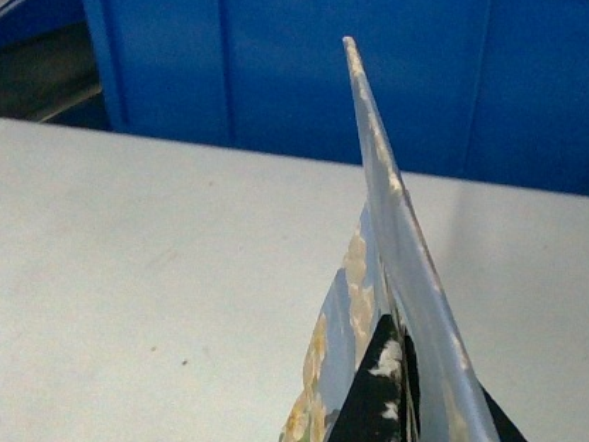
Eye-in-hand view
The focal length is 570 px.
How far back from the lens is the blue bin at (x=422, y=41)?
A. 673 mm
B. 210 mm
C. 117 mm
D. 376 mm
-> D.
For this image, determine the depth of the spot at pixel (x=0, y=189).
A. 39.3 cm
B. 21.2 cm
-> A.
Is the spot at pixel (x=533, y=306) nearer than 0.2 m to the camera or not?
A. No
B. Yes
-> A.
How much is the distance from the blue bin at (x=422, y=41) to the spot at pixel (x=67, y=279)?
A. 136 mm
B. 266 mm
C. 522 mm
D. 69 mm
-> B.
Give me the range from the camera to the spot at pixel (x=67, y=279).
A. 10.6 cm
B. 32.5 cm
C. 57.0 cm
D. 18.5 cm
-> B.
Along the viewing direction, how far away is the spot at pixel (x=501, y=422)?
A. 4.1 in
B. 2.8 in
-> B.
